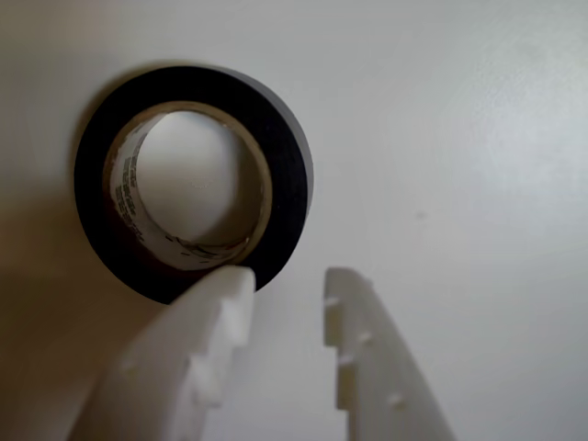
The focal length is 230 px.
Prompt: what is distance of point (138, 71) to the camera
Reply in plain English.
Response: From the look of it, point (138, 71) is 120 millimeters from the camera.

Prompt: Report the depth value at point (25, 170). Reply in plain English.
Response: Point (25, 170) appears at a camera distance of 130 millimeters.

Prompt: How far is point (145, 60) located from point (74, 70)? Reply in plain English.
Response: Point (74, 70) lies at a distance from point (145, 60) of about 41 millimeters.

